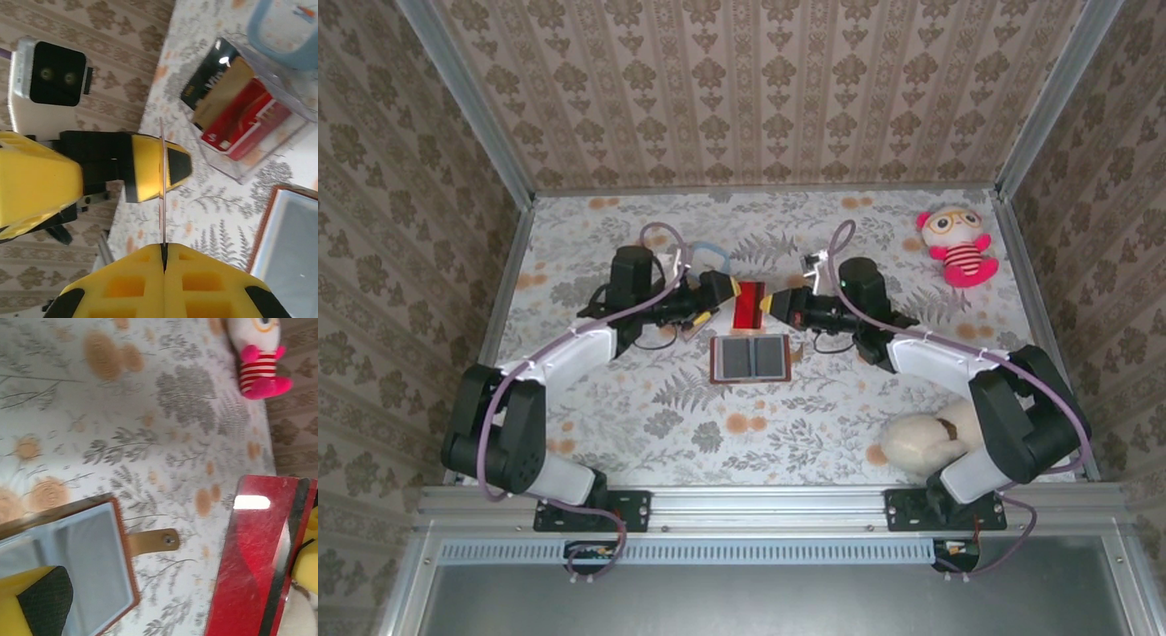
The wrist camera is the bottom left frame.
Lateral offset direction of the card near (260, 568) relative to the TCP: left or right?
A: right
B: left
A: right
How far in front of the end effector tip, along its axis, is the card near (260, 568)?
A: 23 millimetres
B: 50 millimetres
A: 23 millimetres
